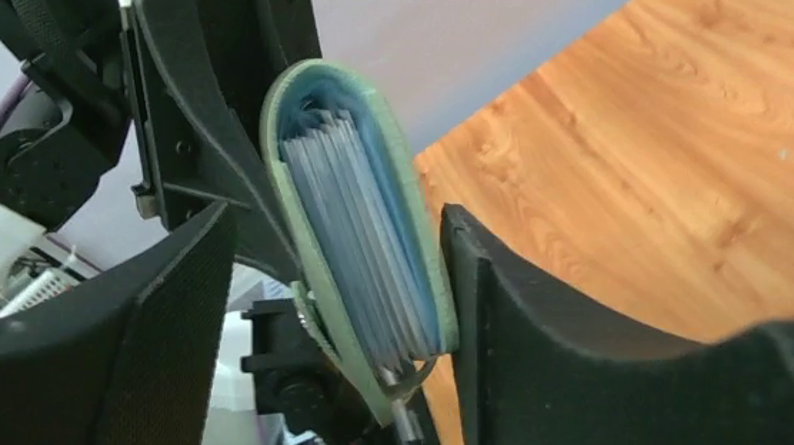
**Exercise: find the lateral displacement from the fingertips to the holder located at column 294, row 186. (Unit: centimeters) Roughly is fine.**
To be in line with the holder located at column 294, row 186, the fingertips should slide 1 cm left.

